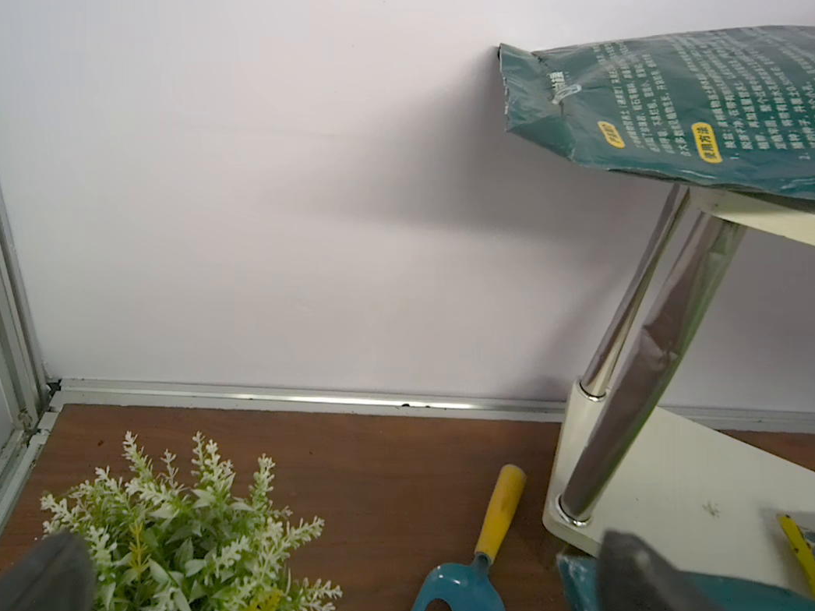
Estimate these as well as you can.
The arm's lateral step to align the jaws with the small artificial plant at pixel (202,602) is 62 mm to the left.
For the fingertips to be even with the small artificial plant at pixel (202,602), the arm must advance 86 mm.
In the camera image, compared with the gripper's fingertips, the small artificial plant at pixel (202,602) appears lower.
